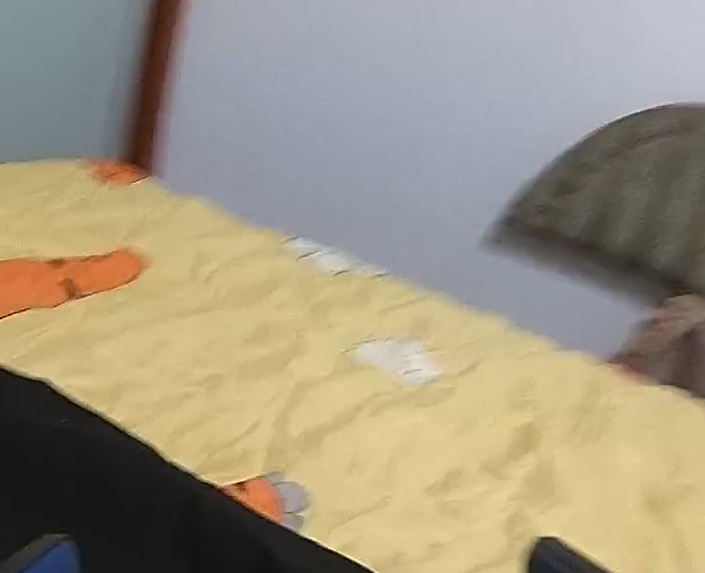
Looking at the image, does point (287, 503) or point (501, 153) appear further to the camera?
point (501, 153)

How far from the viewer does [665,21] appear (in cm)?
114.9

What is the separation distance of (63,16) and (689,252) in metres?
1.189

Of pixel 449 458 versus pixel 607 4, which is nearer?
pixel 449 458

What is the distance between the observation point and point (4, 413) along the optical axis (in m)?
0.319

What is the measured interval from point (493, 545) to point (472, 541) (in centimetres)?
1.1

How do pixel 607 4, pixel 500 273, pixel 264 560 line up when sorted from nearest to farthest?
pixel 264 560, pixel 607 4, pixel 500 273

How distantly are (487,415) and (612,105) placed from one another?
0.910 m

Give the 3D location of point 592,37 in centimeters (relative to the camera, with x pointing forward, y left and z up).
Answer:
(120.2, -42.3, 44.7)

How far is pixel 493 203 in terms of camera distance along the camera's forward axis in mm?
1330

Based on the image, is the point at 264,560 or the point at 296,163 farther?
the point at 296,163

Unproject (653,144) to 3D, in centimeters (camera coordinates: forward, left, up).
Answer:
(116.6, -50.9, 25.1)

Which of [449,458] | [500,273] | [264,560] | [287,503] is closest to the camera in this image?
[264,560]

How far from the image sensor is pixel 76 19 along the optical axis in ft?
4.142

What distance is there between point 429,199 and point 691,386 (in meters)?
0.604

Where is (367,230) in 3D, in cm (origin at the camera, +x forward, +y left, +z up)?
(143.7, -3.0, 10.9)

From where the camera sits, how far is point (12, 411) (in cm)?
32.0

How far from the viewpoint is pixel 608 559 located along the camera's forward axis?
0.367 metres

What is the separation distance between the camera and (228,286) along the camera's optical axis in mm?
575

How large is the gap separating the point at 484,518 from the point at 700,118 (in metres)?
1.003

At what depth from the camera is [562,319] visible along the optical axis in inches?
51.98

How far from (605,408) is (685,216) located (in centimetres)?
75.4

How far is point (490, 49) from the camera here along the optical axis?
1.273 meters
